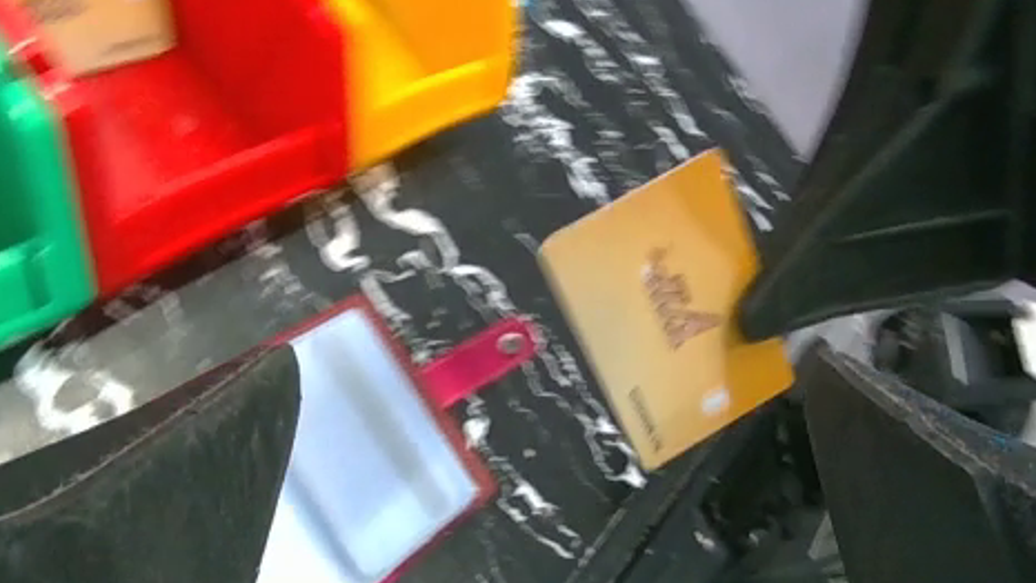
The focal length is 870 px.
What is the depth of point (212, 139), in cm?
36.6
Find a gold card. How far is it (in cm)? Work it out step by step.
Location: (650, 277)
Endpoints: (588, 355), (753, 274)
Apparent size = sqrt((753 - 588)^2 + (355 - 274)^2) = 184 px
Physical size: about 5.2 cm
Distance = focal length * physical size / apparent size = 870 * 5.2 / 184 = 24.6 cm
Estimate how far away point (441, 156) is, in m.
0.454
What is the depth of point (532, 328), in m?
0.440
